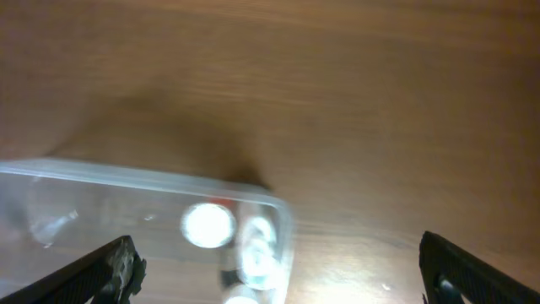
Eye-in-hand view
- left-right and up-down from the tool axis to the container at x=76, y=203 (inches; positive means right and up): (-9.4, -5.1)
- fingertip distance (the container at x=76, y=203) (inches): 13.4
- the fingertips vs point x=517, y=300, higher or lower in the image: higher
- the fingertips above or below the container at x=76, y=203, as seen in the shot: below
